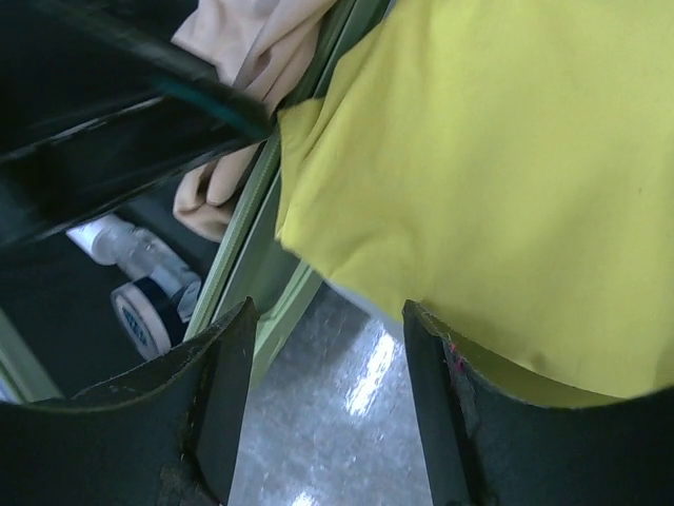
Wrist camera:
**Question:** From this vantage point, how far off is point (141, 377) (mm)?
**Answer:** 81 millimeters

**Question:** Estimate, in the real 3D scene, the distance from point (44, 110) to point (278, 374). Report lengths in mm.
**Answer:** 253 millimeters

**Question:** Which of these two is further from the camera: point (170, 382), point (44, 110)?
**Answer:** point (44, 110)

